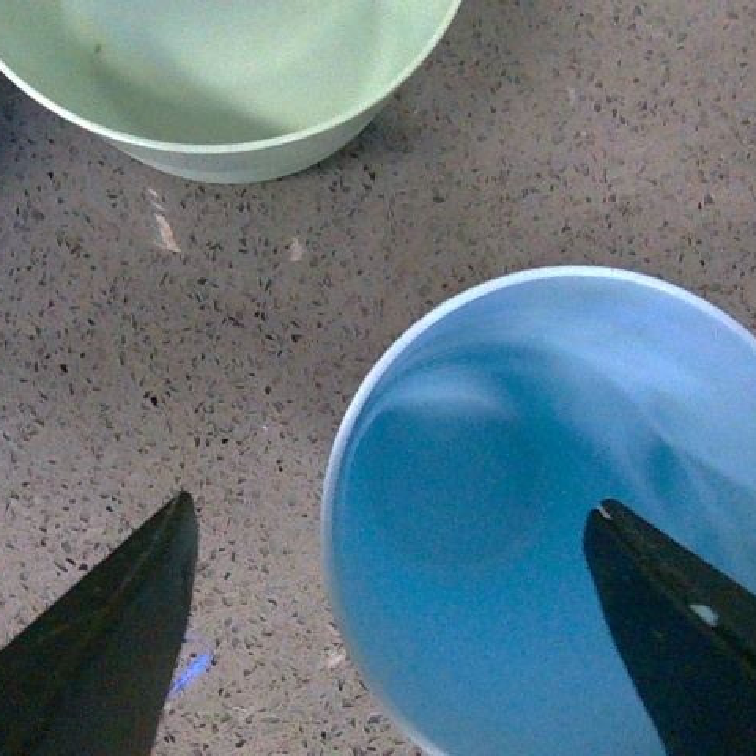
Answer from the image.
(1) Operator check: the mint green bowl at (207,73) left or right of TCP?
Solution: Left, that's it.
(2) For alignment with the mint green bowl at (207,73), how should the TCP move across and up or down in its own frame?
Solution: You'd move 0.044 m left and 0.058 m up.
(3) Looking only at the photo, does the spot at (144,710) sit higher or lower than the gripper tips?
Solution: The spot at (144,710) is lower in the photo.
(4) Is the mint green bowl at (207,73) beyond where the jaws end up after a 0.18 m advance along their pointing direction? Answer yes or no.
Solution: no
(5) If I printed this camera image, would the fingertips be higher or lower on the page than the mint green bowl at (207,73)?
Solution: In the camera image, the fingertips appear lower than the mint green bowl at (207,73).
